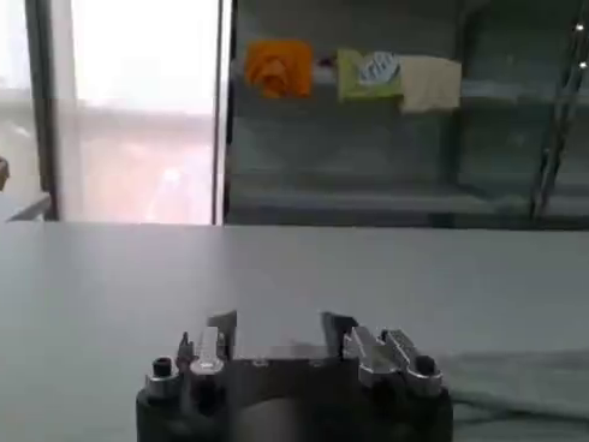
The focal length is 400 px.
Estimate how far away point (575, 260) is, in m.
0.582
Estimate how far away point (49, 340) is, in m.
0.309
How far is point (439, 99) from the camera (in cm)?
116.6
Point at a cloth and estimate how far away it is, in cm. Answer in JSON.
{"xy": [278, 61], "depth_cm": 106.3}
